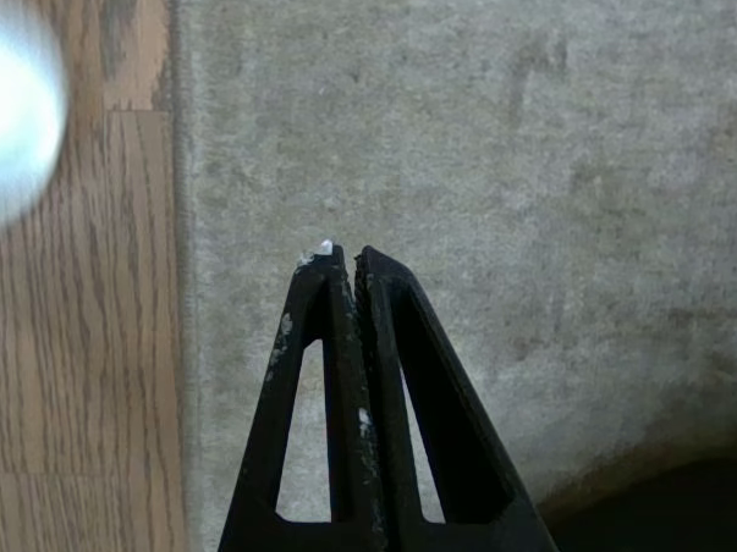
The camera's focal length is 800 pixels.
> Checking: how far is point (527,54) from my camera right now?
That's 45.3 cm.
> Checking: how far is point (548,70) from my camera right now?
That's 45.6 cm.
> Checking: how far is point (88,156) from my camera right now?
That's 44.6 cm.
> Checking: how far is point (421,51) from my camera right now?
That's 44.6 cm.
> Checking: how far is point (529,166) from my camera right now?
That's 46.9 cm.
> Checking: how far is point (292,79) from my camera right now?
That's 44.3 cm.
